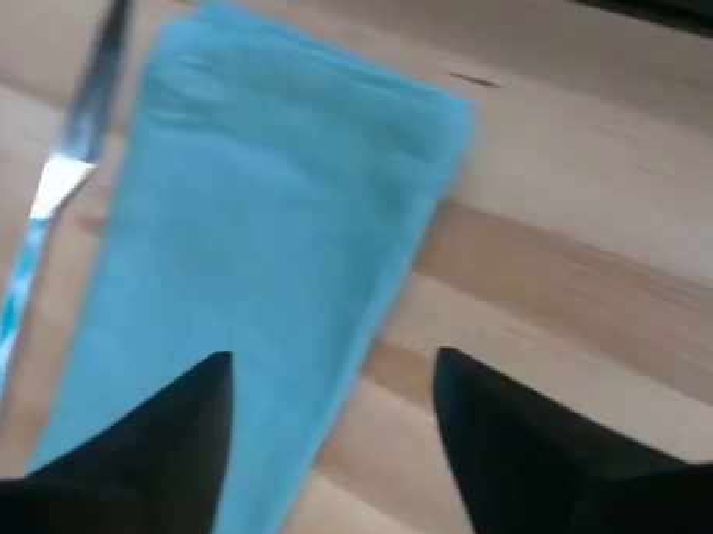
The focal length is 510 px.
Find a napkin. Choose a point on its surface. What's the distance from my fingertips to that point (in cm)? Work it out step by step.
Where the fingertips would meet: at (333, 369), depth ~ 10.9 cm
Napkin: at (260, 235), depth ~ 19.1 cm
Ahead = object depth - fingertip depth = 19.1 - 10.9 = 8.2 cm
Right of the fingertips ~ -1.9 cm
Down from the fingertips ~ -3.6 cm
Straight-line distance = sqrt(ahead**2 + right**2 + down**2) = sqrt(8.2**2 + (-1.9)**2 + (-3.6)**2) = 9.2 cm
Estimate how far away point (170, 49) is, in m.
0.197
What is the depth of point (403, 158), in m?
0.170
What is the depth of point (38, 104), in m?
0.228
